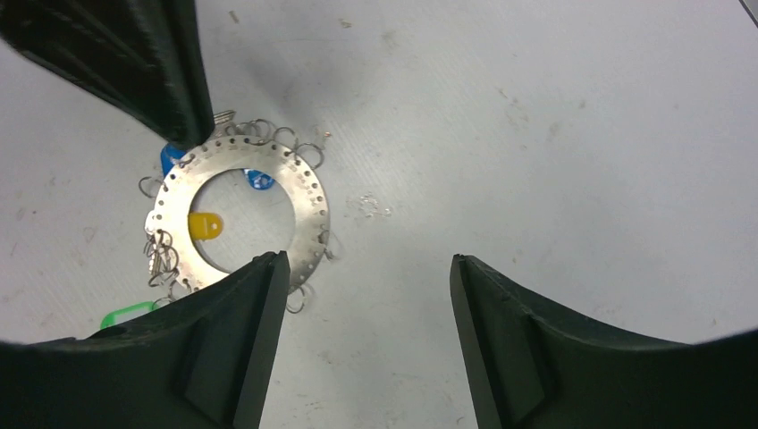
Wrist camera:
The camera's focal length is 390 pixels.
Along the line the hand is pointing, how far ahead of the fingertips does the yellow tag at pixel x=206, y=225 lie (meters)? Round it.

0.11 m

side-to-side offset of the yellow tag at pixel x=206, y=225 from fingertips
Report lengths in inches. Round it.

Left by 5 in

